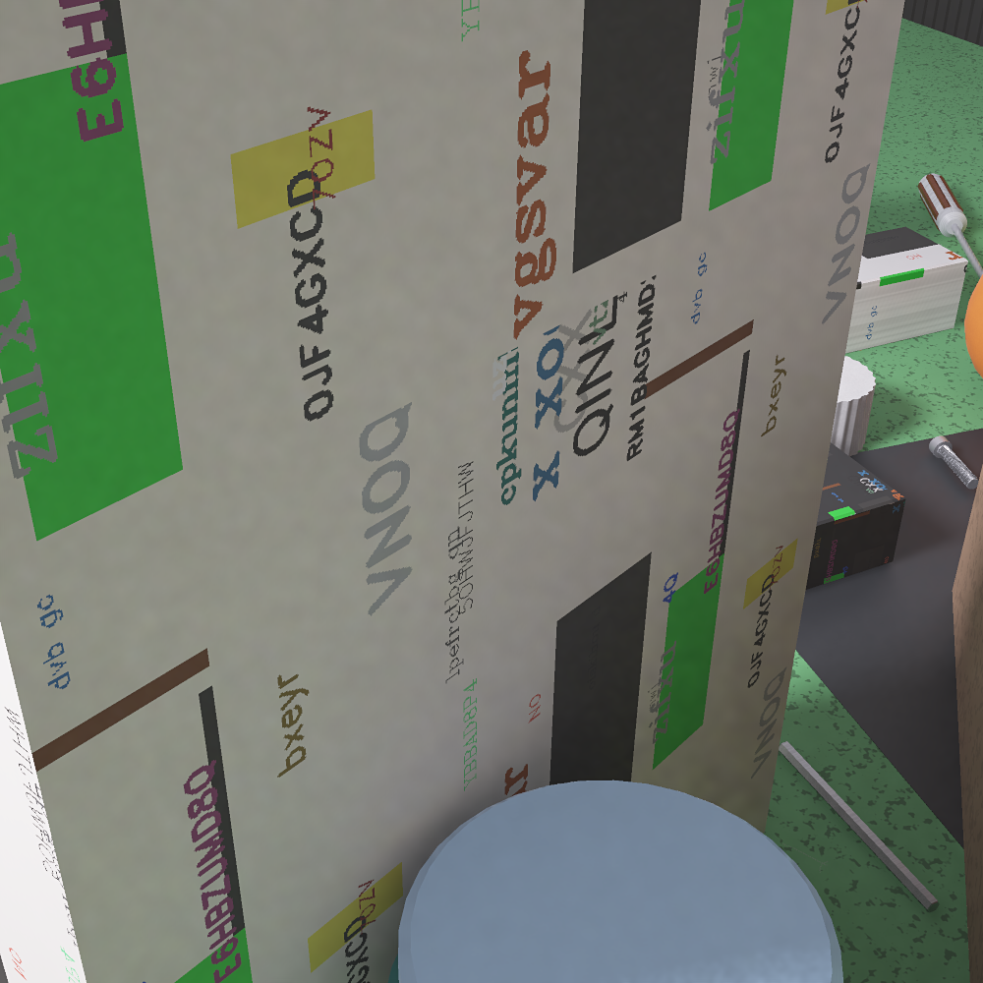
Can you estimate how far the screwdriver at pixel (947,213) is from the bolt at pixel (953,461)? 9.6 inches
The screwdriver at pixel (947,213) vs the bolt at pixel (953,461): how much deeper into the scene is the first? 7.6 inches
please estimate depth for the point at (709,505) 10.8 inches
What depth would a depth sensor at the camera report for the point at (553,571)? 9.3 inches
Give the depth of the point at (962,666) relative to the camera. 16.7 inches
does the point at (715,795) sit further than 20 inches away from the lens Nope
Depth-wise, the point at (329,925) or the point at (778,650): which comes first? The point at (329,925)
